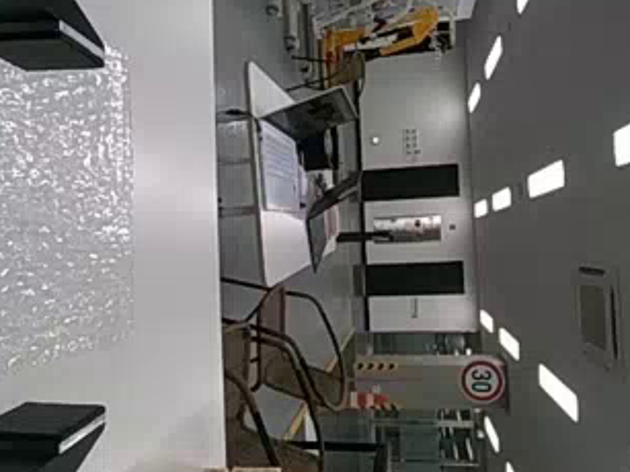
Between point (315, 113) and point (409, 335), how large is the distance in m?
6.779

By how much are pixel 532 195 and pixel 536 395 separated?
2346 mm

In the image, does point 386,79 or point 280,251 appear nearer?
point 280,251

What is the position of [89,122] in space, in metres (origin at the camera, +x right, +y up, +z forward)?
(-0.171, 0.087, 0.339)

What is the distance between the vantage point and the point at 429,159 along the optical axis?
23.541ft

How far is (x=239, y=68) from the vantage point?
3089 mm

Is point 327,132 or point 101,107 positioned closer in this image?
point 101,107

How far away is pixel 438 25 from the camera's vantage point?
5890 millimetres

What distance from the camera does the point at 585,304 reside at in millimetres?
3876

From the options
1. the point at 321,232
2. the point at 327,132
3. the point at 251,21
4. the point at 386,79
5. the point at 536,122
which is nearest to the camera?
the point at 327,132

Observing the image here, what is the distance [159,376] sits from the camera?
0.463 metres

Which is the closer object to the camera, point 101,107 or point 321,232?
point 101,107

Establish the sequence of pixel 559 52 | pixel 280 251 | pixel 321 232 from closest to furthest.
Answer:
pixel 280 251, pixel 321 232, pixel 559 52

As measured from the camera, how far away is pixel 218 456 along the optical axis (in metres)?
0.588

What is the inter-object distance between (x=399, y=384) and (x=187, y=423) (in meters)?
6.073

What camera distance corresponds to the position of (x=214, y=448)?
0.576 m

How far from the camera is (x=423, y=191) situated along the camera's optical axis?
7.404 m

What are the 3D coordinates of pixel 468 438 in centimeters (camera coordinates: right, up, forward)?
(267.8, -351.8, 768.4)

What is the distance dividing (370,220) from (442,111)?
2.108 m

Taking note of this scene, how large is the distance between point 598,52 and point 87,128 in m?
4.209

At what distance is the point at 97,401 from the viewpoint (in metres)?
0.370

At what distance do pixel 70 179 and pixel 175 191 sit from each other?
199 mm

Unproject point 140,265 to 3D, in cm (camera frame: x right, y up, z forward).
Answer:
(-17.1, -2.9, 44.0)
